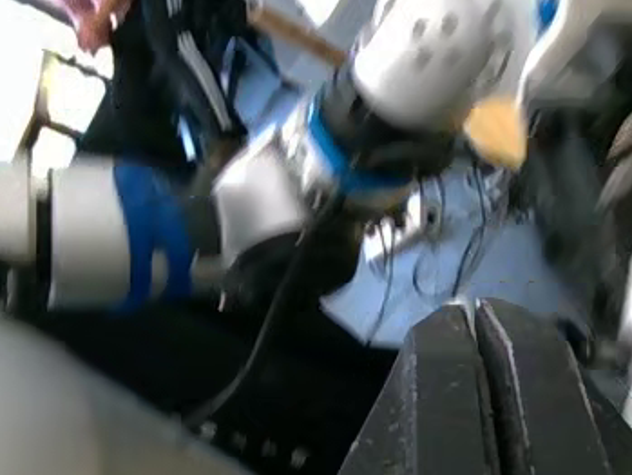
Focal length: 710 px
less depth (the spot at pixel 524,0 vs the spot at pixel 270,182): the spot at pixel 524,0
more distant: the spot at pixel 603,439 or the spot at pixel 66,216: the spot at pixel 66,216
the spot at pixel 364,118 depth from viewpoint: 29.8 cm
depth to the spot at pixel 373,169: 31.2 cm
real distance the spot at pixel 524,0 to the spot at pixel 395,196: 10.7 cm
